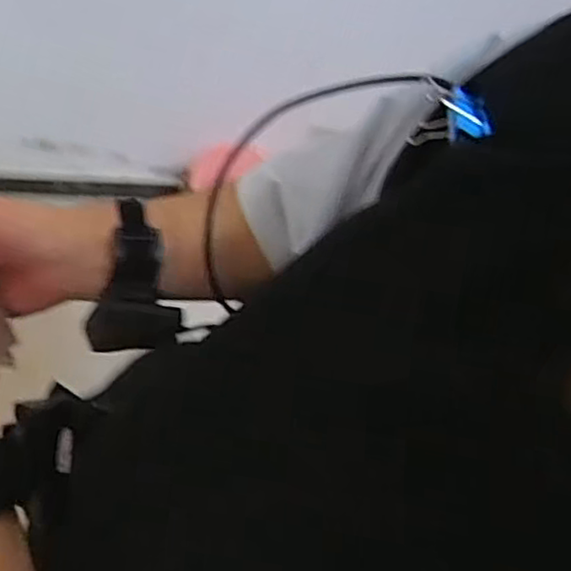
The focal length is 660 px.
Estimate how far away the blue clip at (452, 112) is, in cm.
33.9
